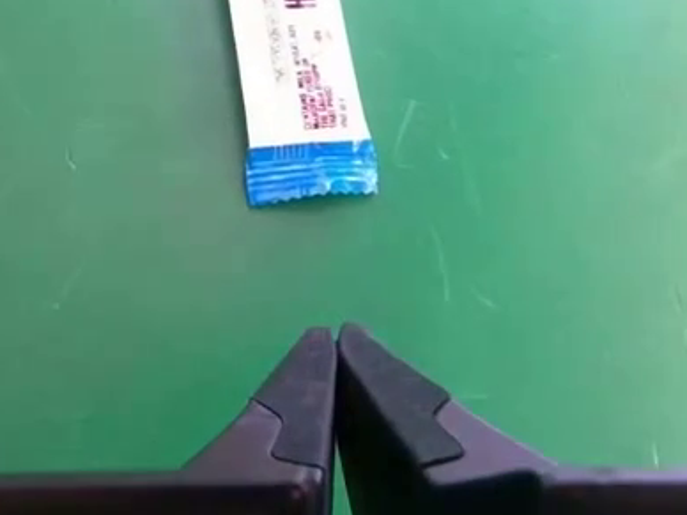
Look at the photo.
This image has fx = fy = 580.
> I need to know: is point (579, 87) over 100 mm from the camera?
Yes.
> What is the distance between the camera and point (427, 399)?
That's 76 mm.
> Tell me the distance from the viewpoint to point (372, 363).
That's 87 mm.
> Distance of point (551, 298) from the lens?
Somewhere near 156 mm.
> i need the depth for point (268, 211)
About 141 mm.
> closest to cam between point (496, 294) and point (595, 45)?
Going with point (496, 294).
